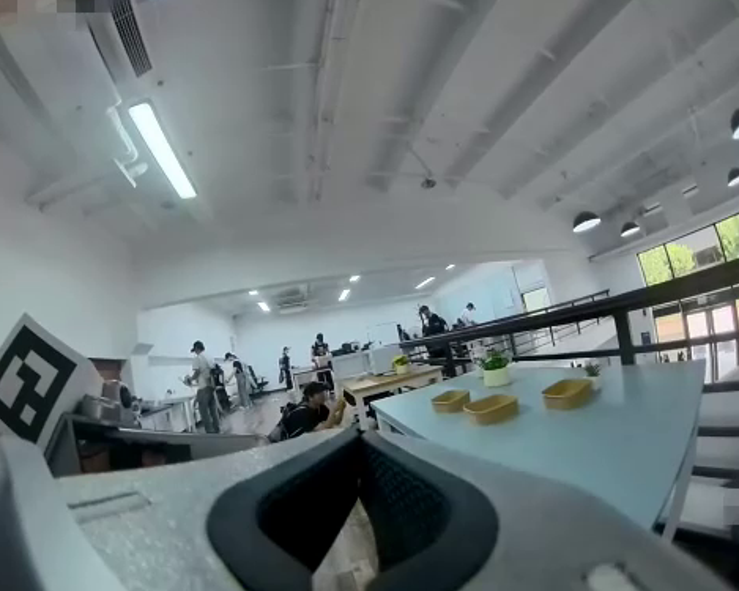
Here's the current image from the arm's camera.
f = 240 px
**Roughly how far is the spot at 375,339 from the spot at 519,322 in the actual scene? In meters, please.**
Straight line: 4.58 metres.

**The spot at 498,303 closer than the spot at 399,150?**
no

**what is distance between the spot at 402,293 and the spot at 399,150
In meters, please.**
Around 3.47 metres.

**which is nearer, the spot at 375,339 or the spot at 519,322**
The spot at 519,322, by the look of it.

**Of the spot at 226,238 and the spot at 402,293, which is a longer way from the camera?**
the spot at 402,293

